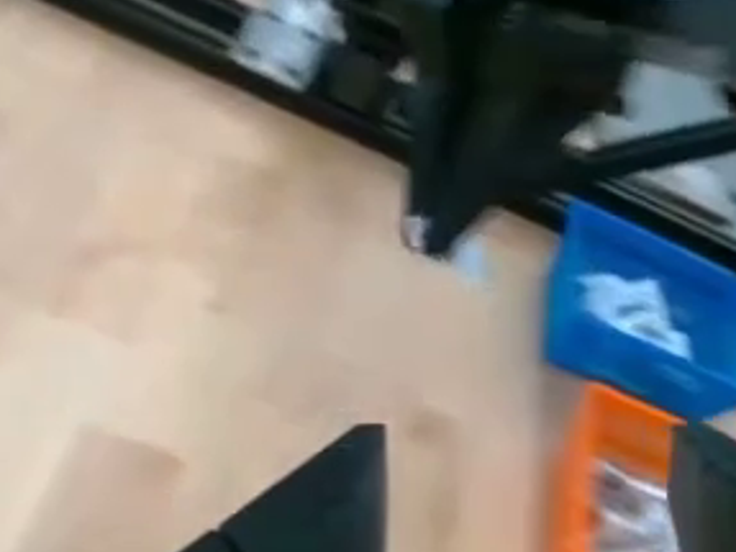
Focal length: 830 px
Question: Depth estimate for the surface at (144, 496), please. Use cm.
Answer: 37.7

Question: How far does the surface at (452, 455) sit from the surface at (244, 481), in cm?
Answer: 11.7

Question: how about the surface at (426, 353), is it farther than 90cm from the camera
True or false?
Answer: false

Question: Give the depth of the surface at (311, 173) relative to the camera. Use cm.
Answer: 56.1

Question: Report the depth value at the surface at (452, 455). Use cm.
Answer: 45.2

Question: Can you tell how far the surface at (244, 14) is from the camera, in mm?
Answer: 615

